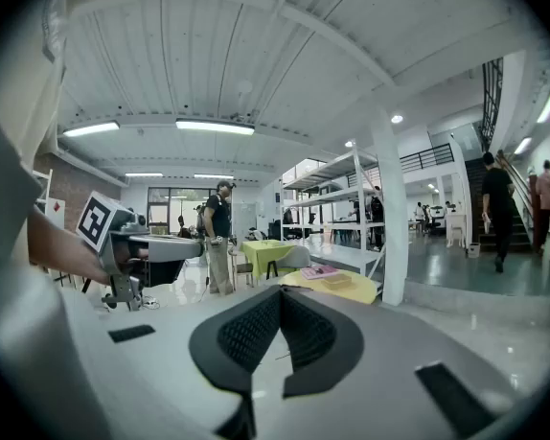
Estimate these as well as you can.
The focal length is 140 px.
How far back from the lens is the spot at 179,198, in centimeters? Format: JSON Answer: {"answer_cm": 481.7}
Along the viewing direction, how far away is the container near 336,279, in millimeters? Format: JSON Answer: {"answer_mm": 851}
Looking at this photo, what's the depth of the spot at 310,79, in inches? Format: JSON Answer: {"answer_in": 52.7}
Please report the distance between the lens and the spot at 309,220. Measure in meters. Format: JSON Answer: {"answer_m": 4.468}
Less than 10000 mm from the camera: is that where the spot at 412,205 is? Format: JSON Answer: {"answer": true}
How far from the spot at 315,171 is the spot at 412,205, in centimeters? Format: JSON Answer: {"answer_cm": 724.5}
